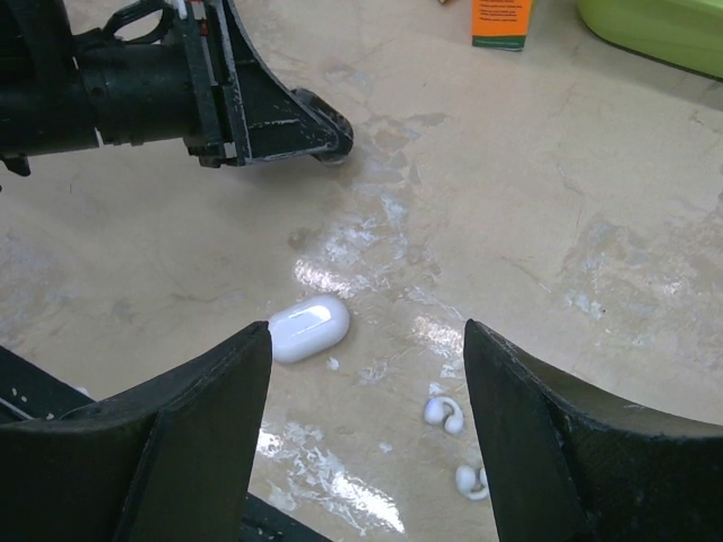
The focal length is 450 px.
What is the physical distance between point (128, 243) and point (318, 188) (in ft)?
0.562

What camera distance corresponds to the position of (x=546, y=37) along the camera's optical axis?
393 millimetres

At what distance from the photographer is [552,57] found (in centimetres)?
38.7

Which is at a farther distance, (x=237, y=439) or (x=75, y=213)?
(x=75, y=213)

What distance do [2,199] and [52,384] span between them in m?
0.188

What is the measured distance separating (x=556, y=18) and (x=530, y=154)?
5.57 inches

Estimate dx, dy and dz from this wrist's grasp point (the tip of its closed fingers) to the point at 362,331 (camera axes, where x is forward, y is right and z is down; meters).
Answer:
(0.189, -0.005, 0.023)

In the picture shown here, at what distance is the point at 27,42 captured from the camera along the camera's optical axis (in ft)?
0.679

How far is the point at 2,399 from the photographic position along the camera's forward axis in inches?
13.98

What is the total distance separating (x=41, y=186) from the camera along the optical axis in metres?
0.407

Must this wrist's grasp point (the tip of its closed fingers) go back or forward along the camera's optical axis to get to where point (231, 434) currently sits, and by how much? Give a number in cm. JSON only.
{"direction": "back", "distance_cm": 4.4}

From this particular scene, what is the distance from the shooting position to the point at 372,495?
1.006 feet

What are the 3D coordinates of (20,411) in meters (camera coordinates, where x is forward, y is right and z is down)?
(0.351, -0.279, 0.107)

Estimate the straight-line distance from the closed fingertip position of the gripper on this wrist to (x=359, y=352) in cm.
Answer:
18.9

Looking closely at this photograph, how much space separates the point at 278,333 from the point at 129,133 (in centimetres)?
15.9

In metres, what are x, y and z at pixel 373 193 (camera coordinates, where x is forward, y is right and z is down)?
(0.369, 0.002, -0.070)

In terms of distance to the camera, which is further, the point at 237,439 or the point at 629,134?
the point at 629,134

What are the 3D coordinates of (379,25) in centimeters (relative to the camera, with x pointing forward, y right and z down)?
(41.6, 0.8, -23.8)

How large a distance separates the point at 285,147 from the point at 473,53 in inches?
8.10

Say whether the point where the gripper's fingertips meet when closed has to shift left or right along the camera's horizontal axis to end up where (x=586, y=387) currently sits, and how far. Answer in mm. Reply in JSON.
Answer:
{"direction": "right", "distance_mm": 45}

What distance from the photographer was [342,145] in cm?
34.5

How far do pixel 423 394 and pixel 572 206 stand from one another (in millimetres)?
187

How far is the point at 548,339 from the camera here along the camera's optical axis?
12.68 inches

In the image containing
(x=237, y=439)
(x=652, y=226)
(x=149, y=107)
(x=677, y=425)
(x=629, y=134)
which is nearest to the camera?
(x=677, y=425)

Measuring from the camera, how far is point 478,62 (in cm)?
39.3

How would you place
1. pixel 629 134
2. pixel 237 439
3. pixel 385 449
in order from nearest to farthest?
pixel 237 439 < pixel 385 449 < pixel 629 134

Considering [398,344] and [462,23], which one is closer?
[398,344]
